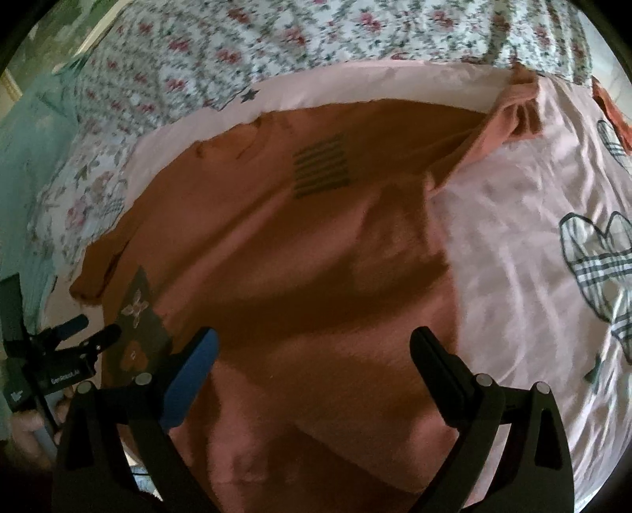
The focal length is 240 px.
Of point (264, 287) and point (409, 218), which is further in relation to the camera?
point (264, 287)

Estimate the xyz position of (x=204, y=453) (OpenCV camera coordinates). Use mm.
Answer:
(-102, 180, 154)

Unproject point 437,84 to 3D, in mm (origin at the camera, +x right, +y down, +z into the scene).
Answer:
(199, -282, 276)

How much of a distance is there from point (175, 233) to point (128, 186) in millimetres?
291

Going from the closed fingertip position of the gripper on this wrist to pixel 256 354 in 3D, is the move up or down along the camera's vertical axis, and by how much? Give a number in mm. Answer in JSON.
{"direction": "down", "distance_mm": 37}

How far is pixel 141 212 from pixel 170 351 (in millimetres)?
270

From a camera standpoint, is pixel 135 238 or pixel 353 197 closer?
pixel 353 197

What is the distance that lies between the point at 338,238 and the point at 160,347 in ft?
0.789

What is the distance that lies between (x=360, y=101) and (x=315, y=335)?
333 mm

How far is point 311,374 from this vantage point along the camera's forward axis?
0.515 ft

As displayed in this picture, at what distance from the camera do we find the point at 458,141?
209 millimetres

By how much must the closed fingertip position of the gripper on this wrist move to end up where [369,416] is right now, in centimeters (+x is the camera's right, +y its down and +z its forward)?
(3.5, 6.4, 0.1)

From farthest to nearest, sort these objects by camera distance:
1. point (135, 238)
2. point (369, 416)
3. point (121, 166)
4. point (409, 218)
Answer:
1. point (121, 166)
2. point (135, 238)
3. point (409, 218)
4. point (369, 416)

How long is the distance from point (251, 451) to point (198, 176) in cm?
37.2

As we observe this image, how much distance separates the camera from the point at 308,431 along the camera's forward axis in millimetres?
137

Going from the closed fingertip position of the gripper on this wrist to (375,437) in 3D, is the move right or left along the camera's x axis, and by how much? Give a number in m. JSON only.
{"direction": "right", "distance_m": 0.038}

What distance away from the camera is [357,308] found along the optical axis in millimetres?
181

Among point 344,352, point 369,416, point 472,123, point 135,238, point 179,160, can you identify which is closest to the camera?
point 369,416

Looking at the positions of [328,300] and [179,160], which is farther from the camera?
[179,160]

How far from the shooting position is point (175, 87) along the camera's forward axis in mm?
375

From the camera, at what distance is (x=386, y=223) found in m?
0.199

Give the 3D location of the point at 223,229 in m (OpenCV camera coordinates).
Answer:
(-0.110, -0.037, 0.283)

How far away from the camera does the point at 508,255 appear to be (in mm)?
159

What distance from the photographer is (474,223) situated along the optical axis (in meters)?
0.184

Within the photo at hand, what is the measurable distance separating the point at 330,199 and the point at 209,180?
0.202 m

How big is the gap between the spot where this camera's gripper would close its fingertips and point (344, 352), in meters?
0.045

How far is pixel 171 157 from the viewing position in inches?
15.66
